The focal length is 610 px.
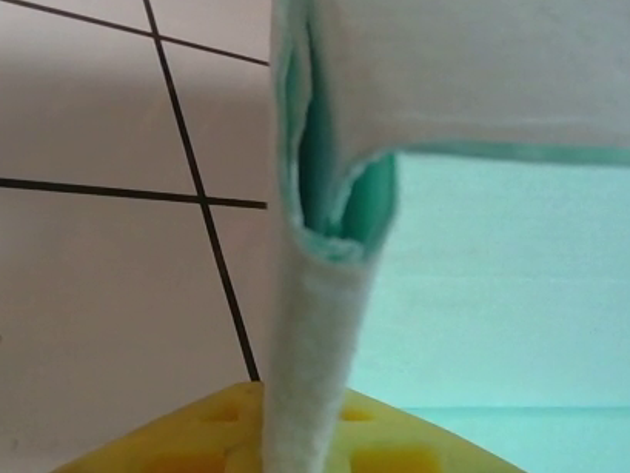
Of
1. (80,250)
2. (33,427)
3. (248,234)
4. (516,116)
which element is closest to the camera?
(516,116)

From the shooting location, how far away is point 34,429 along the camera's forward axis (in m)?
0.161

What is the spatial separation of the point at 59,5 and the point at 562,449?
258mm

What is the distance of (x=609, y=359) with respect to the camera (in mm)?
122

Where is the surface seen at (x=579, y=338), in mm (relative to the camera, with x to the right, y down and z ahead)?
(48, 18, 115)

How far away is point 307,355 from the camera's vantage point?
0.170 feet

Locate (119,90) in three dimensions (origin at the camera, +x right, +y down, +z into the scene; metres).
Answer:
(-0.084, -0.063, 0.253)

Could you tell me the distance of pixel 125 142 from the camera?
0.238m

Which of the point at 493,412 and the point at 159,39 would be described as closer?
the point at 493,412

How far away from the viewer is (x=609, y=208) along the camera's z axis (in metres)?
0.091

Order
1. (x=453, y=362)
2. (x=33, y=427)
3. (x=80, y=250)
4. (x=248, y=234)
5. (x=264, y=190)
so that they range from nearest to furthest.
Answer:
(x=453, y=362) → (x=33, y=427) → (x=80, y=250) → (x=248, y=234) → (x=264, y=190)

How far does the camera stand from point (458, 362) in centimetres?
11.8

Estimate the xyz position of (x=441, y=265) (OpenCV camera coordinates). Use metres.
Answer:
(0.020, 0.004, 0.098)

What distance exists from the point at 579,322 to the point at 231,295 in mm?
139

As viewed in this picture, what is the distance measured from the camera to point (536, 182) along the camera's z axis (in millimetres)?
86

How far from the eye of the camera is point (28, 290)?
0.181 m

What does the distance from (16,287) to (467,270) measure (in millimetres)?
140

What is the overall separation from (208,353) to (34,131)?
10.3cm

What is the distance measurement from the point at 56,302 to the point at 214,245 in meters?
0.068

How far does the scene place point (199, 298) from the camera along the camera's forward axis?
0.217m

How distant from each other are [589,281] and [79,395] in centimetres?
13.8

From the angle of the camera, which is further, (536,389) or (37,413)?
(37,413)

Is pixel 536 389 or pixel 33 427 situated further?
pixel 33 427
